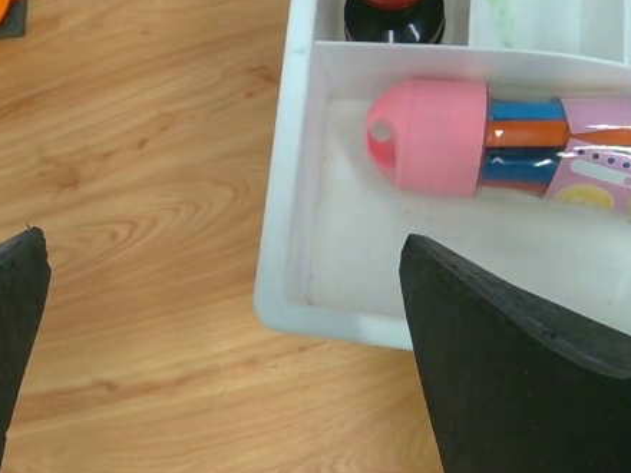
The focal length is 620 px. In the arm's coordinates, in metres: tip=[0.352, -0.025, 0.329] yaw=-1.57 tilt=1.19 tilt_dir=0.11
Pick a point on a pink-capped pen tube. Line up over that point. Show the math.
Pink-capped pen tube: at (585, 154)
Spot straight below the gripper: (264, 273)
Offset right in the picture ~ 0.104 m
Offset up in the picture ~ 0.039 m
Picture right, in the arm's axes = (cos(yaw), sin(yaw)) = (cos(-1.57), sin(-1.57)) = (0.001, -1.000)
Picture up, in the arm's axes = (-sin(yaw), cos(yaw)) = (1.000, 0.001)
Move = offset right * picture right + offset up * picture up = 0.104 * (0.001, -1.000) + 0.039 * (1.000, 0.001) = (0.039, -0.104) m
Goal = tip + move = (0.352, -0.025) + (0.039, -0.104) = (0.391, -0.129) m
Distance to move = sqrt(0.039**2 + (-0.104)**2) = 0.111 m
Lined up before the move (within 0.02 m)? 0.111 >= 0.02, so no
